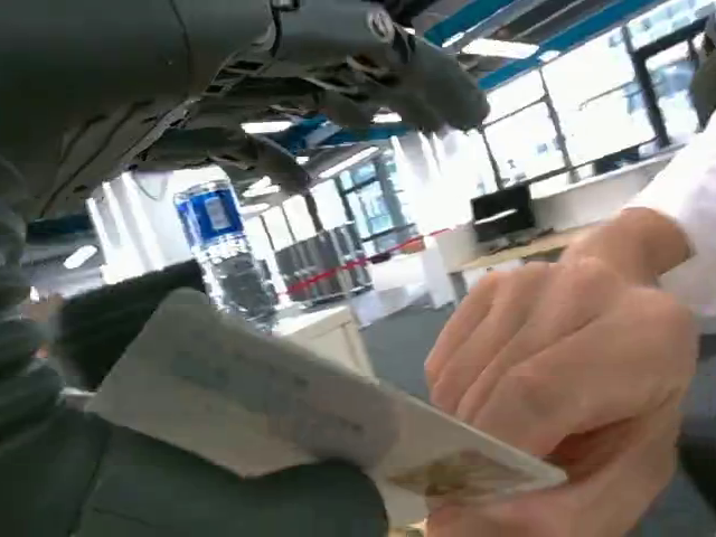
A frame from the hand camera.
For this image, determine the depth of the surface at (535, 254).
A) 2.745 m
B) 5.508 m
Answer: A
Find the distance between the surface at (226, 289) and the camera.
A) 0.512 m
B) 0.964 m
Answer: A
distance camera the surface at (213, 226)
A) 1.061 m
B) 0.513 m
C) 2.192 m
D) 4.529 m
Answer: B
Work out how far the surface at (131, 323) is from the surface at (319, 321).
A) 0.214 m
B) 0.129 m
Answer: A
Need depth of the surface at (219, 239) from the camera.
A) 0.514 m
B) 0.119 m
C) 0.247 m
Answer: A
